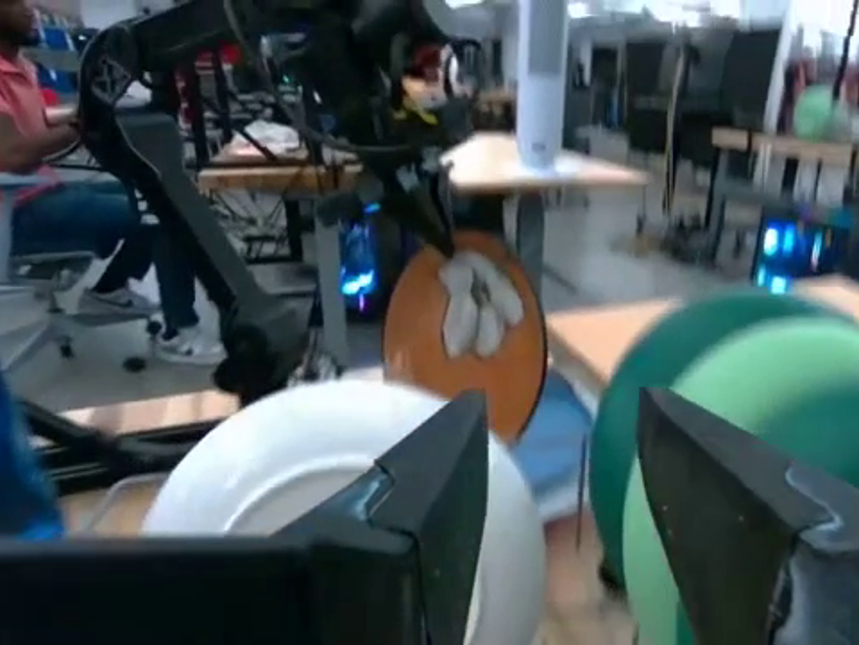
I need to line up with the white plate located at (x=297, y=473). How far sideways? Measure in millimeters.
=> 118 millimeters left
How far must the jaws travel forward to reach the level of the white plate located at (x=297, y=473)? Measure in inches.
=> About 5.9 inches
